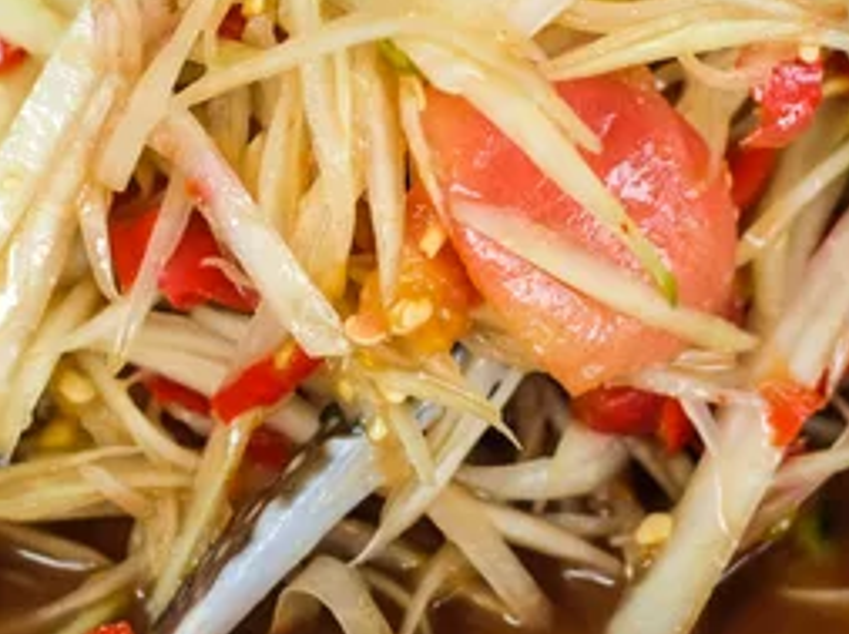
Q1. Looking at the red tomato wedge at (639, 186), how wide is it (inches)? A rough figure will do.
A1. about 1 in

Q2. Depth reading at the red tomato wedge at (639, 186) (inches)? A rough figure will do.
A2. about 12 in

